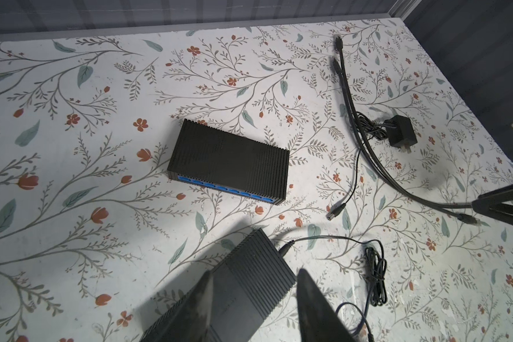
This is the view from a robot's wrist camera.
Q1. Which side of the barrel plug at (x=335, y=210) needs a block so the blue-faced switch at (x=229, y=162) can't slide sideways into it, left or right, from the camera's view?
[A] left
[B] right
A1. [A]

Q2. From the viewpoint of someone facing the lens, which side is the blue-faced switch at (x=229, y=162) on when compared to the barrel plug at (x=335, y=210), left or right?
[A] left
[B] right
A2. [B]

